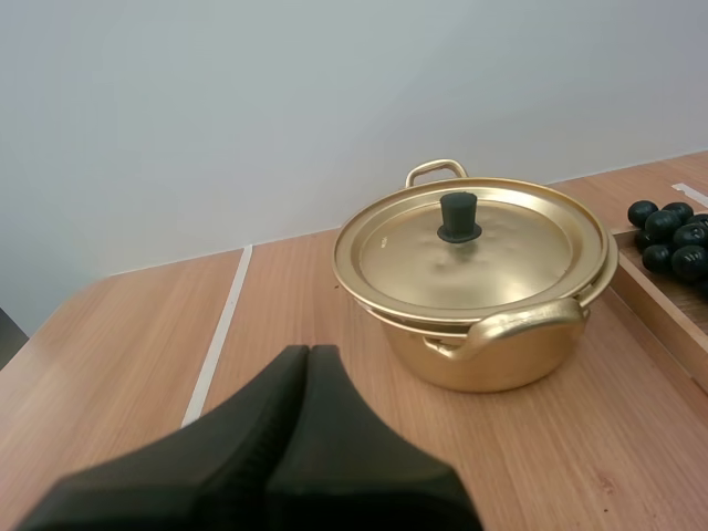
<question>From this vantage point, how far off is pixel (x=51, y=374)?
[A] 61.1 cm
[B] 98.1 cm
[C] 38.1 cm
[D] 23.7 cm</question>
<answer>[C]</answer>
<question>From this vantage point, how far off is pixel (x=403, y=89)?
[A] 177.2 cm
[B] 20.6 cm
[C] 86.4 cm
[D] 42.1 cm</question>
<answer>[D]</answer>
<question>Distance, pixel (x=690, y=475) to pixel (x=562, y=196)?
[A] 17.5 cm
[B] 9.6 cm</question>
<answer>[A]</answer>
<question>What distance separates pixel (x=51, y=374) from pixel (x=646, y=79)?
[A] 63.1 cm
[B] 18.5 cm
[C] 10.0 cm
[D] 34.2 cm</question>
<answer>[A]</answer>
<question>I need to know which of pixel (x=690, y=475) and pixel (x=267, y=325) is farther from the camera.
[A] pixel (x=690, y=475)
[B] pixel (x=267, y=325)</question>
<answer>[B]</answer>
<question>Quick sanity check: pixel (x=562, y=196) more than 70 cm out from the camera?
[A] No
[B] Yes</question>
<answer>[A]</answer>
<question>I need to know which is nearer the camera, pixel (x=453, y=325) or pixel (x=646, y=79).
[A] pixel (x=453, y=325)
[B] pixel (x=646, y=79)</question>
<answer>[A]</answer>
